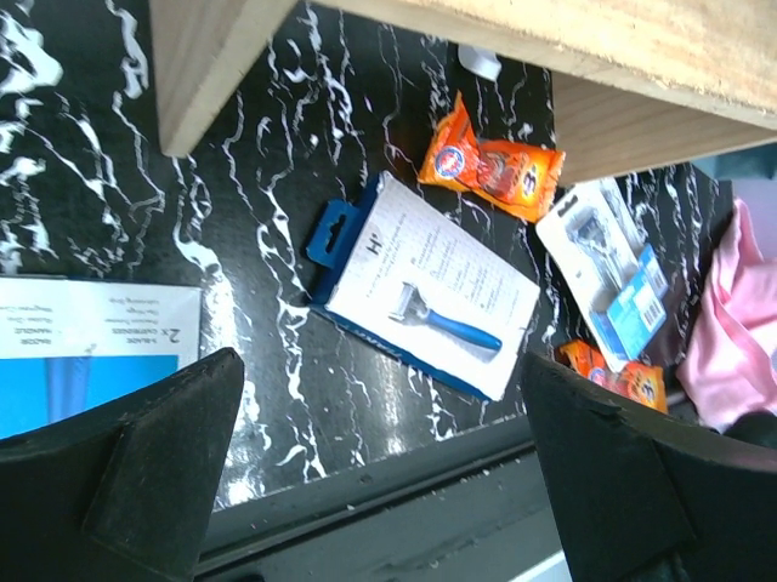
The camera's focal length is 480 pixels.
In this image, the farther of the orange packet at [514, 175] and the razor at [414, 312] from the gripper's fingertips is the orange packet.
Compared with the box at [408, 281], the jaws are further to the left in the image.
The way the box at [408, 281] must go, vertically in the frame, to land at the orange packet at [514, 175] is up.
